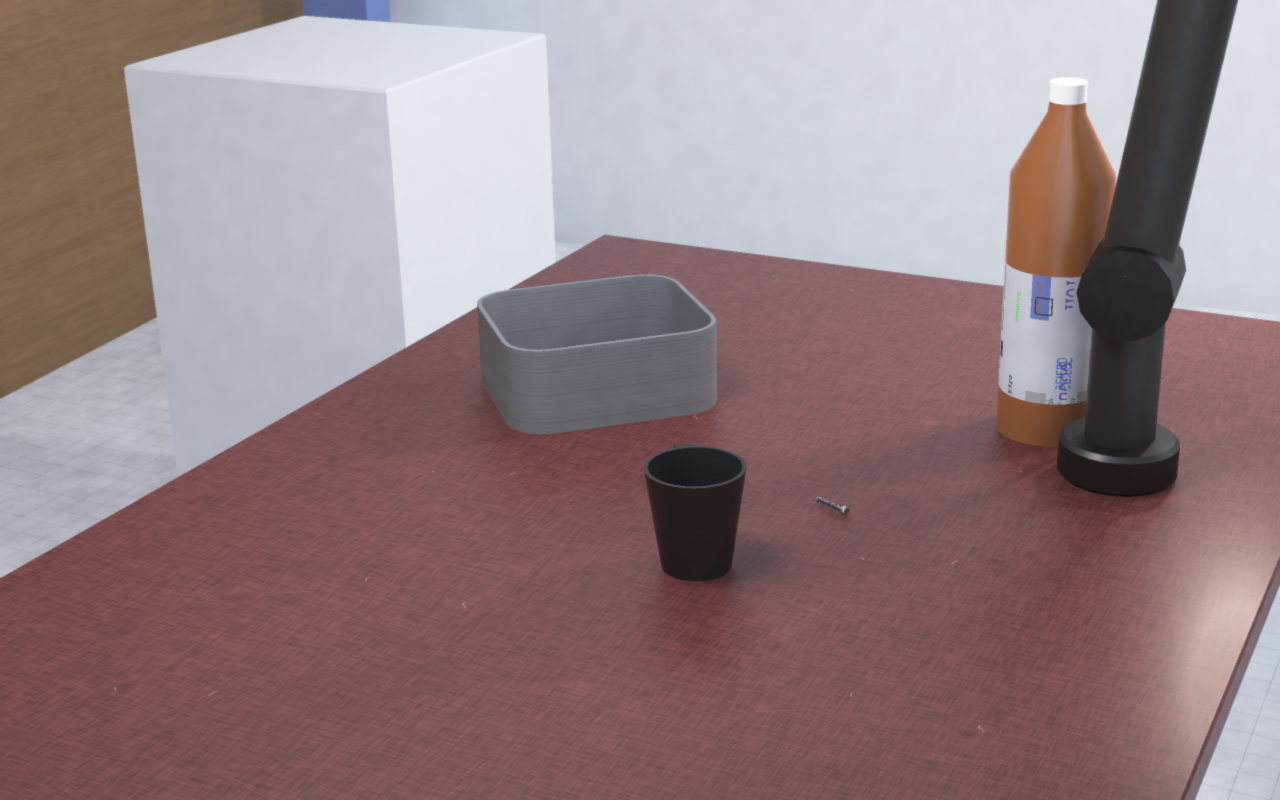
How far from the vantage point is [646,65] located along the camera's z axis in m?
4.611

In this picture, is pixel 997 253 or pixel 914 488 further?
pixel 997 253

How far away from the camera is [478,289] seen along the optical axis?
2.882m

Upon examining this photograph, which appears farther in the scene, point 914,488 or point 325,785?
point 914,488

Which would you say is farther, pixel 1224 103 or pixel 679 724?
pixel 1224 103

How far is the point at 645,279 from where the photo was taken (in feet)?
5.873

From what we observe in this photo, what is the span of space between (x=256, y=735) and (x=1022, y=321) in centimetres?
74.2

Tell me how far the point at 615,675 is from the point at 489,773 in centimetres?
13.9

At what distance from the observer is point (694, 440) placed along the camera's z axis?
1607 millimetres

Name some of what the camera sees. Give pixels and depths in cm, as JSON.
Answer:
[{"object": "cup", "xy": [697, 511], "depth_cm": 132.9}, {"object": "bin", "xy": [597, 369], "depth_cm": 161.9}]

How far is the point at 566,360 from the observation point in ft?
5.273

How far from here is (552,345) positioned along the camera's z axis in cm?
178.9

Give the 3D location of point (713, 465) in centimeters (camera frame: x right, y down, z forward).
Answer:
(5.6, 5.0, 138.7)

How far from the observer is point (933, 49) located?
431.2 centimetres

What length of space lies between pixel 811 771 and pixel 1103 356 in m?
0.507

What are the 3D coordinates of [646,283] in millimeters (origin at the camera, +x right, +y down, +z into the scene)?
(6, -115, 1792)

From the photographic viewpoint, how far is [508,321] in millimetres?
1766

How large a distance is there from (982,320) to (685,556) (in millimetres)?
650
